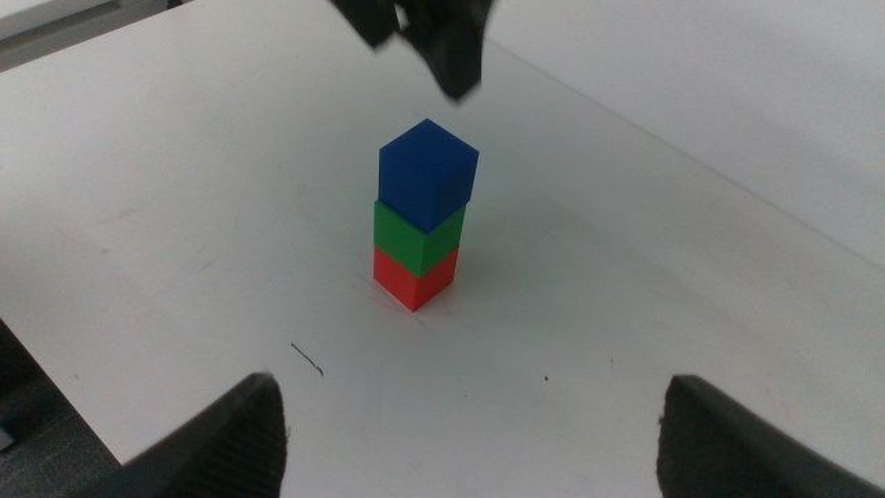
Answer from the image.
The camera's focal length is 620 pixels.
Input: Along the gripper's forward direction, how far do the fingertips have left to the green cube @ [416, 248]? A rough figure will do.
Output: 33cm.
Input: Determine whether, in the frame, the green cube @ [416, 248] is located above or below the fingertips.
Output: Above.
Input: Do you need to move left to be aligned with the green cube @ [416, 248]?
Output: Yes.
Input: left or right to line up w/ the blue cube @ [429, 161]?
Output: Left.
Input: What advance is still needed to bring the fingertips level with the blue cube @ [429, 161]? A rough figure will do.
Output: 31cm.
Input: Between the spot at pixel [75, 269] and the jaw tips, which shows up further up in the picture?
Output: The spot at pixel [75, 269].
